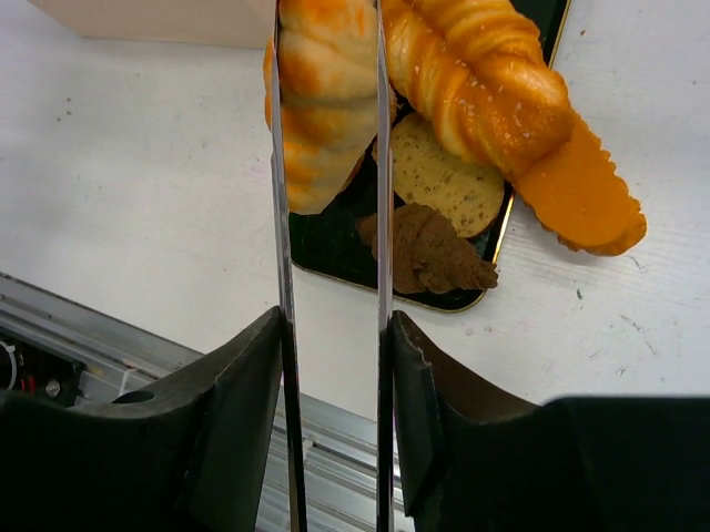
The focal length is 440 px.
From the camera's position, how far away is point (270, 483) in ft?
1.349

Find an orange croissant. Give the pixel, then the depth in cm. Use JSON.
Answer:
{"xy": [323, 100], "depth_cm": 14.4}

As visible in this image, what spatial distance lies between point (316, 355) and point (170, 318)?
168 millimetres

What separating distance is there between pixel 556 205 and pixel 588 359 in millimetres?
126

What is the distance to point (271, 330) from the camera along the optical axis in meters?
0.125

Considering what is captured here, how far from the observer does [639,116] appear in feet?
1.069

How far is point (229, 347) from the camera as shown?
0.354 feet

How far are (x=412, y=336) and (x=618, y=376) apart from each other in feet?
0.922

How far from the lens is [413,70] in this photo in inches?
12.23

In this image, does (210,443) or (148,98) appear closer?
(210,443)

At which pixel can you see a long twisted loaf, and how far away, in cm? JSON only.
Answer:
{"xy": [488, 78], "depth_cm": 27.7}

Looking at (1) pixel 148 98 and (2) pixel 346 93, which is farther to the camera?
(1) pixel 148 98

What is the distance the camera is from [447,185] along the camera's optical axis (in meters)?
0.340

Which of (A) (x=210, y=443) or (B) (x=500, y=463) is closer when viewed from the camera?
(B) (x=500, y=463)

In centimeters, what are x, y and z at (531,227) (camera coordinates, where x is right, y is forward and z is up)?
(14.1, 34.6, 3.6)

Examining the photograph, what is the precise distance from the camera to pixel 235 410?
0.088 m

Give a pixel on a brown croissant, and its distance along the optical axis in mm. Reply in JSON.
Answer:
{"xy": [427, 249], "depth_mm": 307}

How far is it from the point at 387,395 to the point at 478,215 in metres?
0.234

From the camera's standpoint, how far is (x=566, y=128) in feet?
0.852

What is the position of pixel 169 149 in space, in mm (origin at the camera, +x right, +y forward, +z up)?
(-198, 459, 131)
